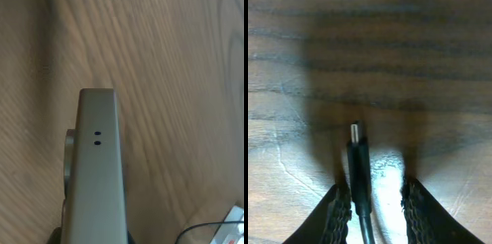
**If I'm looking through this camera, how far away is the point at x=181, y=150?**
about 0.49 meters

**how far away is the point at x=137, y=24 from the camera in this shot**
about 0.35 meters

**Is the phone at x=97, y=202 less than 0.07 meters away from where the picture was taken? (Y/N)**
N

